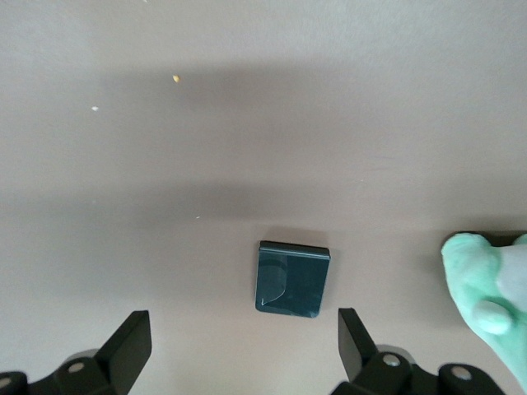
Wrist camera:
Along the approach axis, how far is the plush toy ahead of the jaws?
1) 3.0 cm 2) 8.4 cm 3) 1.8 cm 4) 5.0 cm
2
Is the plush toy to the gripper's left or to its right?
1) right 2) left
1
